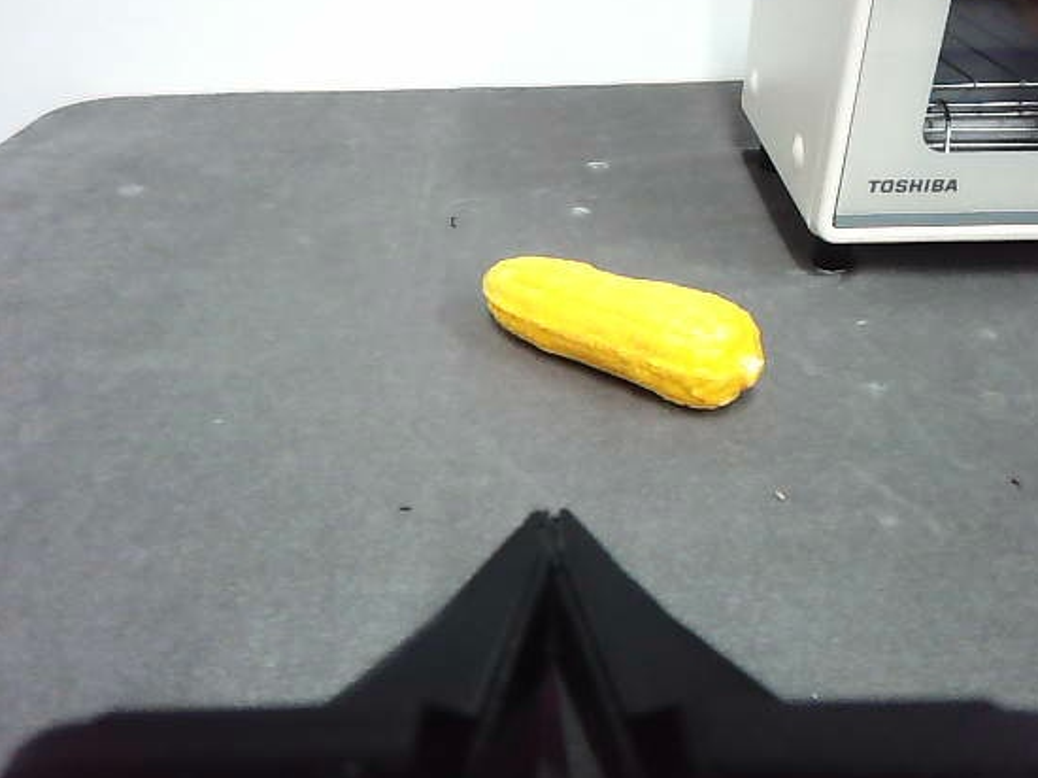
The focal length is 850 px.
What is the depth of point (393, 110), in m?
0.685
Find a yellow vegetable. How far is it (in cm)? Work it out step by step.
Pixel: (684, 344)
Opposite edges: (610, 373), (634, 277)
Apparent size = sqrt((634 - 610)**2 + (373 - 277)**2) = 99 px
Real size ~ 4.1 cm
Depth = focal length * real size / apparent size = 850 * 4.1 / 99 = 35.2 cm
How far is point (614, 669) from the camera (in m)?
0.084
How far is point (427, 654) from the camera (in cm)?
8.7
